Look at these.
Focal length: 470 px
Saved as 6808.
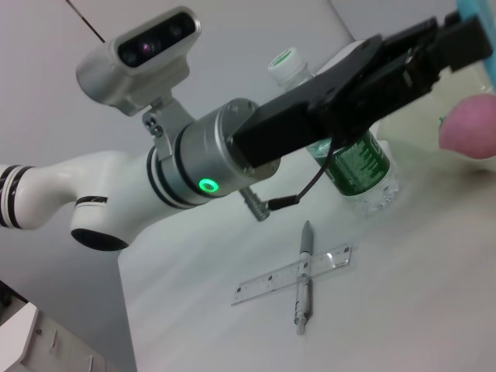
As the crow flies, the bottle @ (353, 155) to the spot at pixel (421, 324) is 16.3 cm.
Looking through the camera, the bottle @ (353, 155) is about 43.8 cm away.
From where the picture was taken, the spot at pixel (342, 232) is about 48.3 cm away.
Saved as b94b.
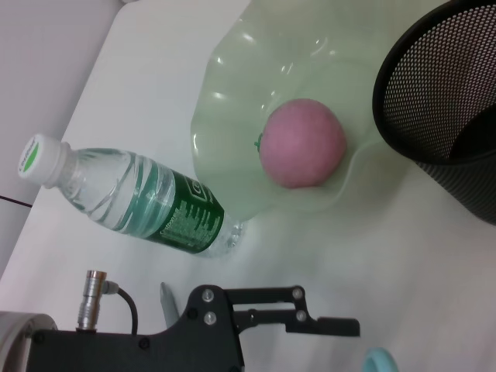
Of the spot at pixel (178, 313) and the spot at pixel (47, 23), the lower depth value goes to the spot at pixel (178, 313).
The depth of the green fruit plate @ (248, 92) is 42.2 cm.
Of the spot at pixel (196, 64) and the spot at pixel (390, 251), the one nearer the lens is the spot at pixel (390, 251).
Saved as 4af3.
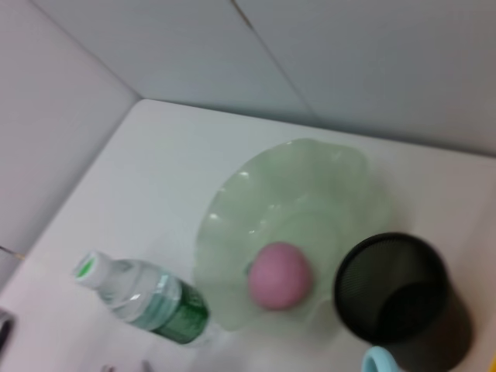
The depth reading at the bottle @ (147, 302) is 44.1 cm.
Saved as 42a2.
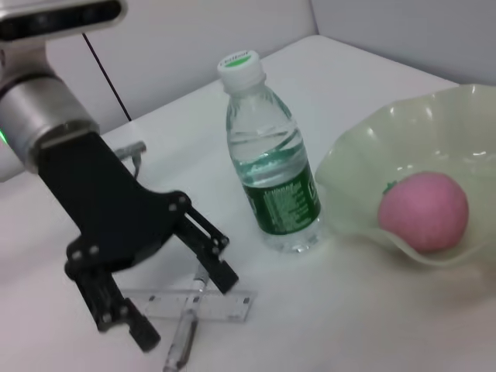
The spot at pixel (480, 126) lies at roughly 42.8 cm from the camera.
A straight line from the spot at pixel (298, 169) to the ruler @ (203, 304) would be 13.8 cm long.
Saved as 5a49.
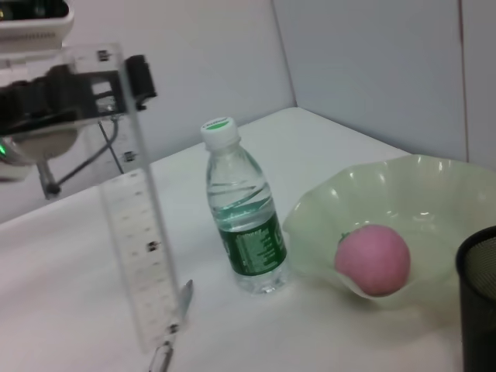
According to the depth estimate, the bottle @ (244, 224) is 42.7 cm from the camera.
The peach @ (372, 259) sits 40.0 cm from the camera.
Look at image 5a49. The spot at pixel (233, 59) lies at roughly 85.2 cm from the camera.
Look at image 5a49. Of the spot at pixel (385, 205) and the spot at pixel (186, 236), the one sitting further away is the spot at pixel (186, 236).
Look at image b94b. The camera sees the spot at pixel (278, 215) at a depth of 38.5 cm.
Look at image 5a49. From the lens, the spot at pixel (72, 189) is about 83.2 cm away.
